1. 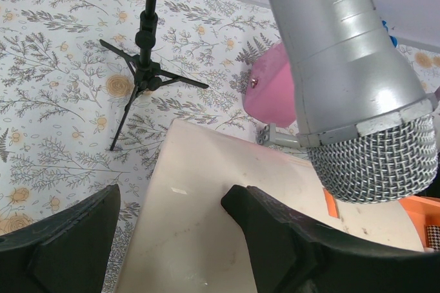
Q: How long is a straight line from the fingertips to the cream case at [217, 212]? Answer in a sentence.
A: It's 0.9 inches.
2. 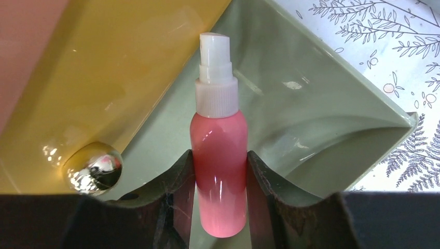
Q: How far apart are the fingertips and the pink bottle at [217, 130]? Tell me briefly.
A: 1.6 inches in a straight line.
